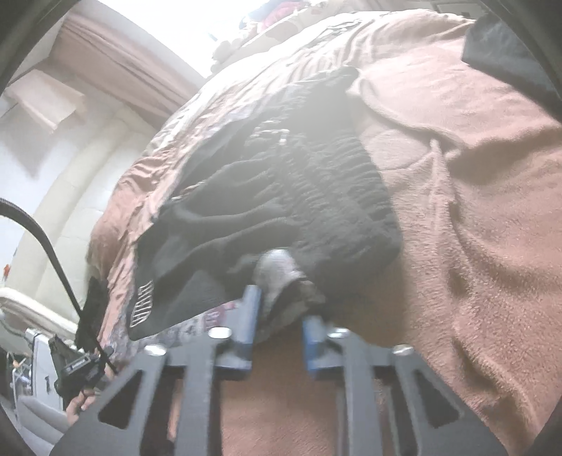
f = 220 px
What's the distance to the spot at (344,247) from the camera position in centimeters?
Depth: 10.4 centimeters.

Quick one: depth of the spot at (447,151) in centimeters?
I'd say 11.7 centimeters.

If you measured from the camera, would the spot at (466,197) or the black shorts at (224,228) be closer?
The spot at (466,197) is nearer.

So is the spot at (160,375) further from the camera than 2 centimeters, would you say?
yes

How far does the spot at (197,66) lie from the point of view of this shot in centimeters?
About 116.5 centimeters.

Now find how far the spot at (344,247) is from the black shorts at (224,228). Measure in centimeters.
Just about 9.3 centimeters.

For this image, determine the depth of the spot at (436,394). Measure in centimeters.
I'd say 4.3 centimeters.

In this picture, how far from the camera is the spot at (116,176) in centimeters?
Maybe 100.9 centimeters.

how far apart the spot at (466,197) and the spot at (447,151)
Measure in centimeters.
Around 4.3 centimeters.

